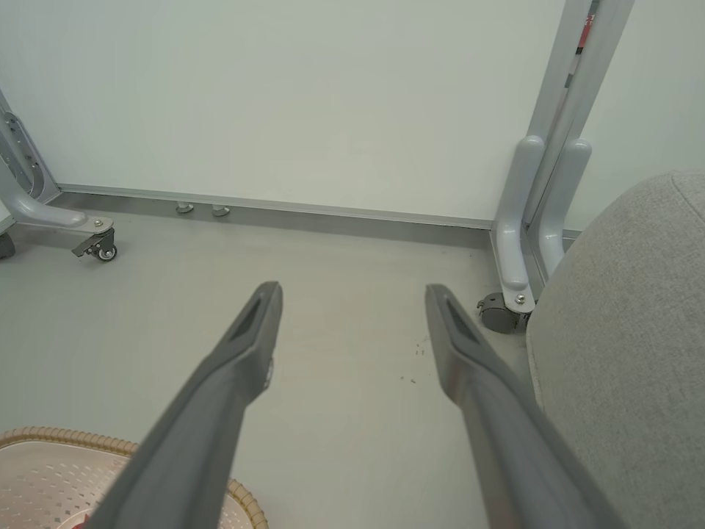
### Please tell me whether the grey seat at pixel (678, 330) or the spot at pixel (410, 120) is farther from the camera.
spot at pixel (410, 120)

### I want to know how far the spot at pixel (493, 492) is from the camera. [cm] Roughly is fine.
6

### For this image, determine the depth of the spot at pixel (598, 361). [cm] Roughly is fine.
27

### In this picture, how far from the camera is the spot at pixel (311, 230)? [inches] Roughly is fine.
30

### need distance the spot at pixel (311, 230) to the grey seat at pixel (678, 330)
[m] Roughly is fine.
0.63

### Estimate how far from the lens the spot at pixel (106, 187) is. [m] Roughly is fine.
0.75

